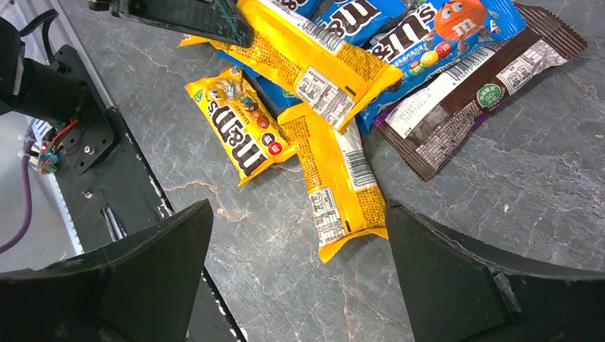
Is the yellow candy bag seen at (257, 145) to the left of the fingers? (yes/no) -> yes
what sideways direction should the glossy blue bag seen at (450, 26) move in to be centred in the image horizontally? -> left
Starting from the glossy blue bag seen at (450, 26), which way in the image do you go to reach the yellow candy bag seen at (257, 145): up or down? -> down
